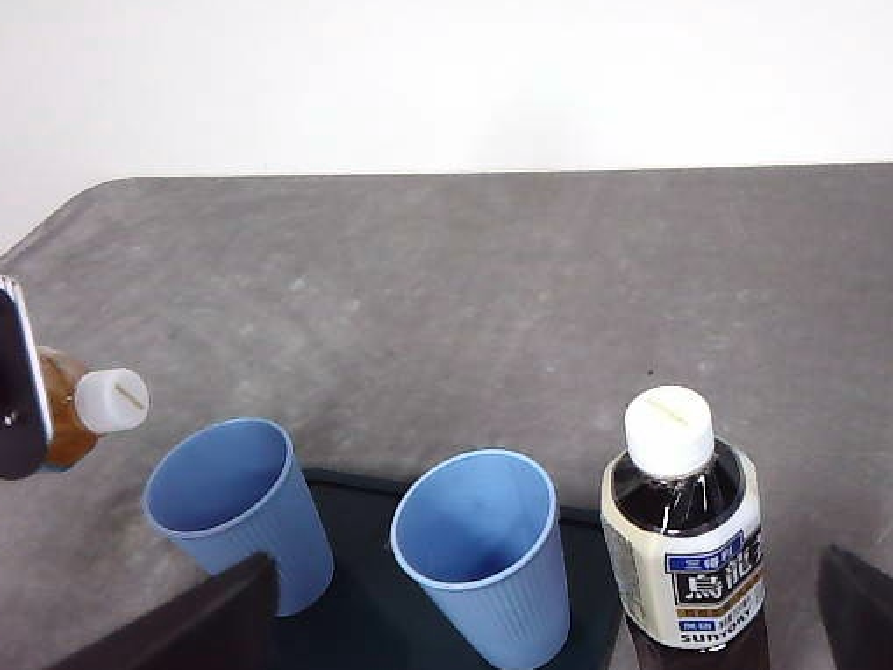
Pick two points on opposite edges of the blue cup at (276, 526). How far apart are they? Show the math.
Real size ≈ 12.0 cm
Edges: (178, 443), (332, 574)
Size in pixels = √((332 - 178)² + (574 - 443)²) = 202 px
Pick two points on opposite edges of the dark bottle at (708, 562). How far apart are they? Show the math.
Real size ≈ 5.6 cm
Edges: (615, 570), (760, 559)
Size in pixels = √((760 - 615)² + (570 - 559)²) = 145 px
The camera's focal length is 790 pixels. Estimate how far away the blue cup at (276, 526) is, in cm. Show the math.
Depth = focal length × real size / size in pixels = 790 × 12.0 / 202 = 46.9 cm
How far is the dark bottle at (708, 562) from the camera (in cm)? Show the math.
Depth = focal length × real size / size in pixels = 790 × 5.6 / 145 = 30.5 cm
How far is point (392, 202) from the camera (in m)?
0.832
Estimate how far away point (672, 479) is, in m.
0.283
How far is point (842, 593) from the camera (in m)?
0.112
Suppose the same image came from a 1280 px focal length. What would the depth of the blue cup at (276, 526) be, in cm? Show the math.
Depth = focal length × real size / size in pixels = 1280 × 12.0 / 202 = 76.0 cm
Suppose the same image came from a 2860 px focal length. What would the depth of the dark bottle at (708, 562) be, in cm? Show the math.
Depth = focal length × real size / size in pixels = 2860 × 5.6 / 145 = 110.5 cm
